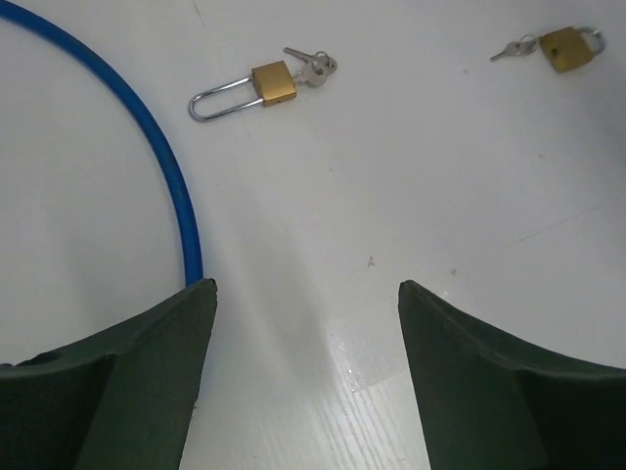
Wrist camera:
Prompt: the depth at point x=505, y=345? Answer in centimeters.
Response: ~8.5 cm

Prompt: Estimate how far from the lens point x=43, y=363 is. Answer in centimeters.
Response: ~7.1 cm

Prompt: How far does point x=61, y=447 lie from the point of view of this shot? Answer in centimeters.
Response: ~6.2 cm

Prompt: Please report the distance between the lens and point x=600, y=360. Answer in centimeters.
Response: ~27.2 cm

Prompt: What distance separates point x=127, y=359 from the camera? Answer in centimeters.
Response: ~8.0 cm

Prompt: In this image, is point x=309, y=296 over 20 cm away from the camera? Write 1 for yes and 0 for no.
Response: 1

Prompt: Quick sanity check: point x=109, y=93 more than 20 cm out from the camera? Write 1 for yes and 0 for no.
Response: 1

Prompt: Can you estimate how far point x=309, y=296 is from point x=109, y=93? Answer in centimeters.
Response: ~20.8 cm

